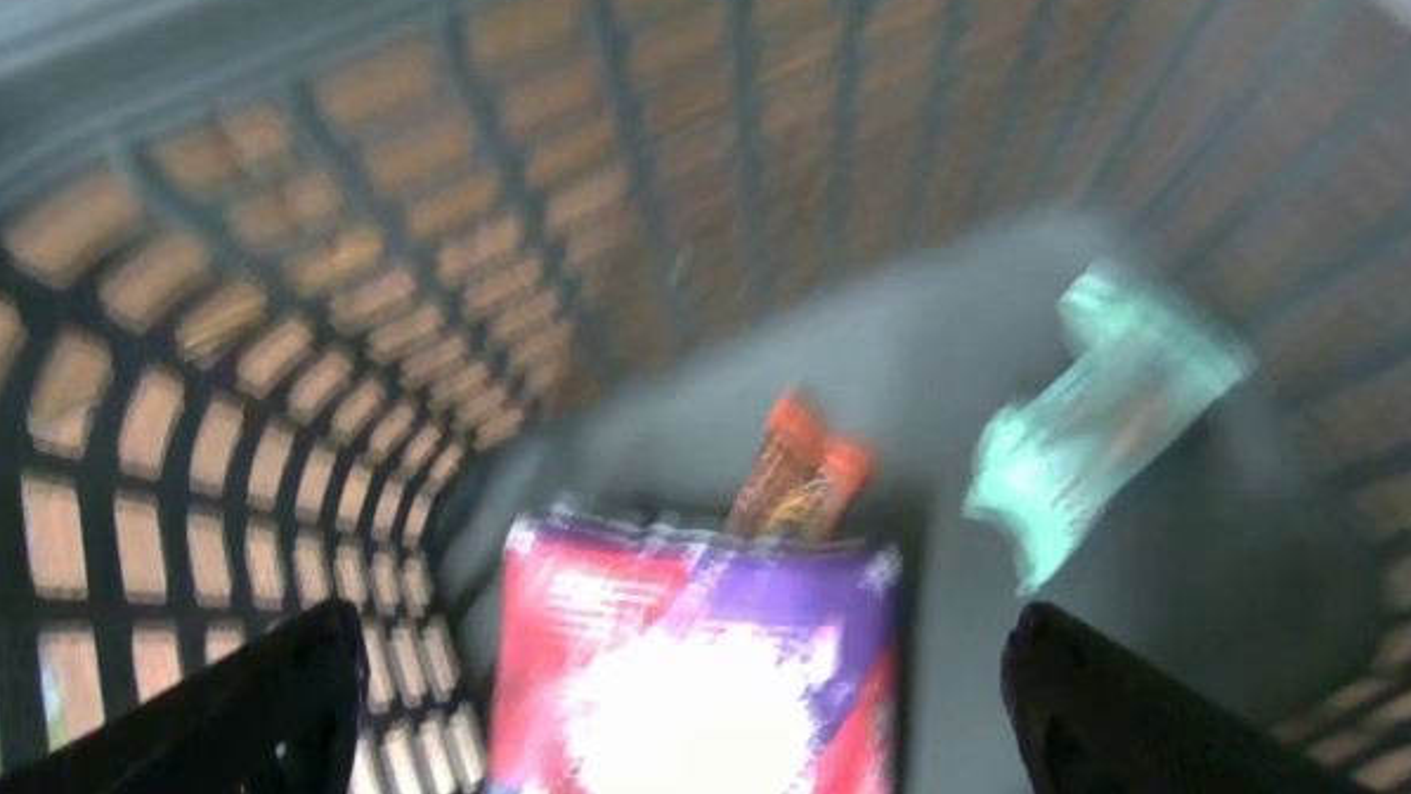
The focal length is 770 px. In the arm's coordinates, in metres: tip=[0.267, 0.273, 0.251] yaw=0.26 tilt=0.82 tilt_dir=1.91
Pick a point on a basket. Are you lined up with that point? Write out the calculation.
Basket: at (417, 225)
Going straight down, the gripper lands at: (716, 654)
Error right in the image ≈ -0.082 m
Error up in the image ≈ 0.112 m
Image right, in the arm's axes = (cos(yaw), sin(yaw)) = (cos(0.26), sin(0.26)) = (0.966, 0.257)
Image up, in the arm's axes = (-sin(yaw), cos(yaw)) = (-0.257, 0.966)
Move = error right × image right + error up × image up = -0.082 × (0.966, 0.257) + 0.112 × (-0.257, 0.966) = (-0.108, 0.087) m
Goal = tip + move = (0.267, 0.273) + (-0.108, 0.087) = (0.159, 0.360) m
Length of the move = √((-0.108)² + 0.087²) = 0.139 m
Lined up (within 0.02 m)? 0.139 ≥ 0.02, so no
